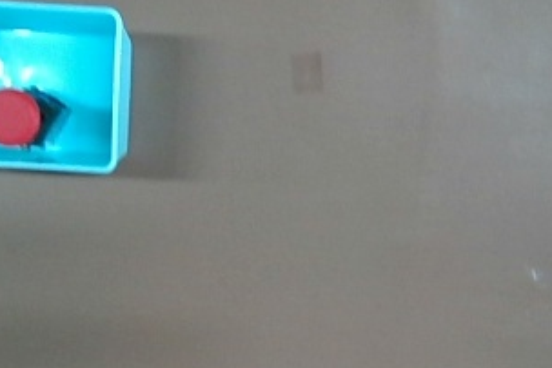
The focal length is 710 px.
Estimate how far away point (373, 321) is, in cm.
56.7
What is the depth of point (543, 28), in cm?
55.4
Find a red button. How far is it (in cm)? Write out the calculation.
Location: (8, 116)
Opposite edges: (10, 89), (10, 145)
Apparent size = 145 − 89 = 56 px
Real size ≈ 3.6 cm
Distance from the camera = focal length × real size ÷ apparent size = 710 × 3.6 ÷ 56 = 45.6 cm
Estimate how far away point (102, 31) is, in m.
0.52
